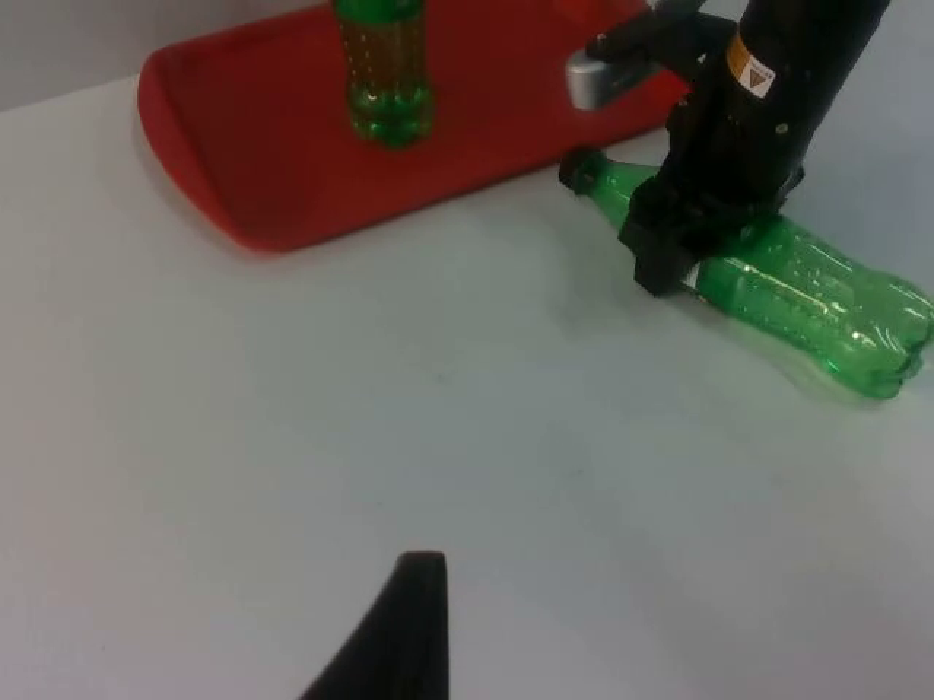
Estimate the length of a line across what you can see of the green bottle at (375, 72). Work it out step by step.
Real size ≈ 5.2 cm
Edges: (347, 75), (424, 69)
Apparent size = sqrt((424 - 347)^2 + (75 - 69)^2) = 77 px
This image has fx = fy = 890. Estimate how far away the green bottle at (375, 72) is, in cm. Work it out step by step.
Distance from the camera = focal length * real size / apparent size = 890 * 5.2 / 77 = 60.1 cm
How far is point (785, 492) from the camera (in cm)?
45.5
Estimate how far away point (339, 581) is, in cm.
42.8
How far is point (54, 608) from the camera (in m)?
0.421
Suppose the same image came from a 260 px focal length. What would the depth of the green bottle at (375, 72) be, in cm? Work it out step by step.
Distance from the camera = focal length * real size / apparent size = 260 * 5.2 / 77 = 17.6 cm
